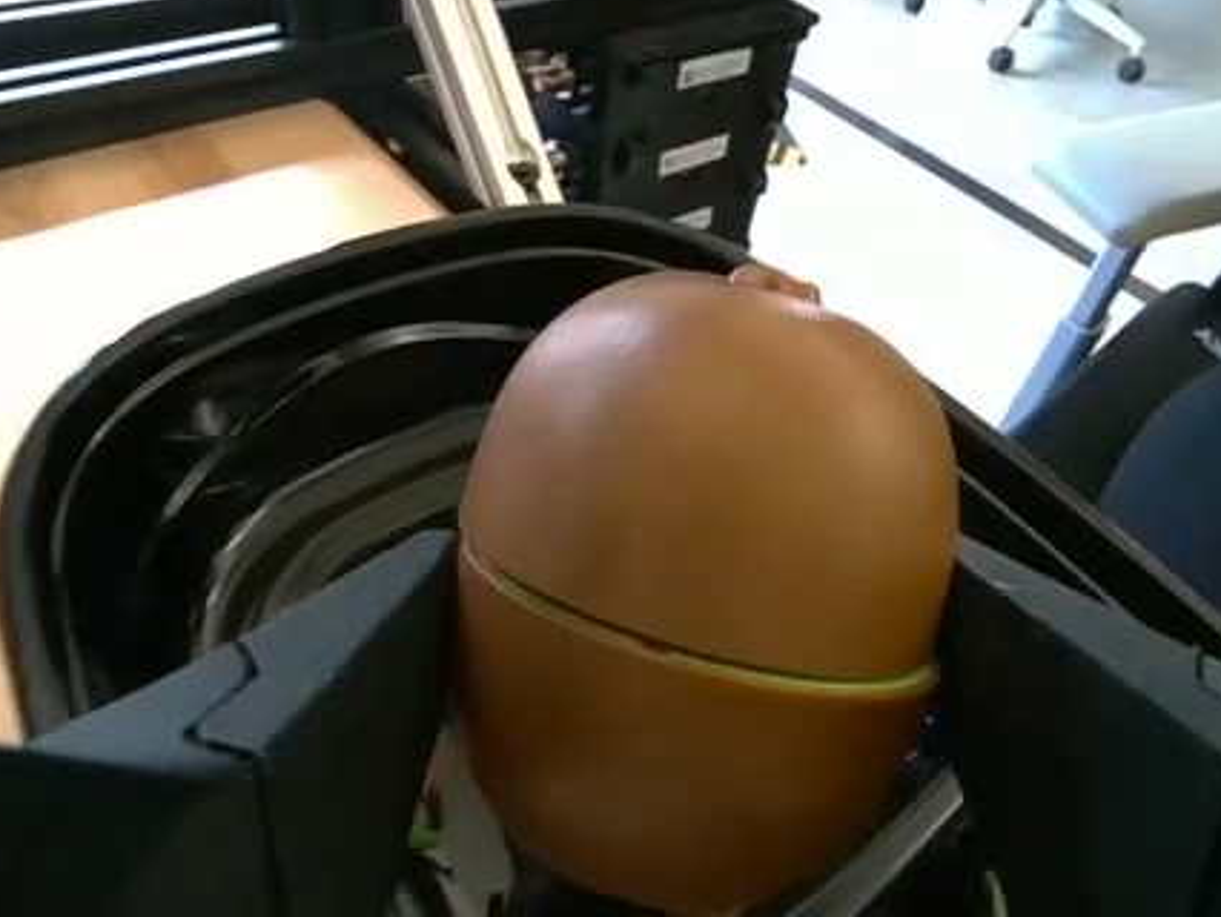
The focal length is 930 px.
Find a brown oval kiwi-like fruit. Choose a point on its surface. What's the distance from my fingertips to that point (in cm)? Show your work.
Where the fingertips would meet: pixel (690, 573), depth ~ 11.0 cm
Brown oval kiwi-like fruit: pixel (709, 588), depth ~ 8.4 cm
Ahead = object depth - fingertip depth = 8.4 - 11.0 = -2.6 cm
Right of the fingertips ~ -0.1 cm
Down from the fingertips ~ -0.3 cm
Straight-line distance = sqrt(ahead**2 + right**2 + down**2) = sqrt((-2.6)**2 + (-0.1)**2 + (-0.3)**2) = 2.6 cm
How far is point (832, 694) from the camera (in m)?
0.085
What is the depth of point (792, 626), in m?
0.084
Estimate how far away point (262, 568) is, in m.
0.180
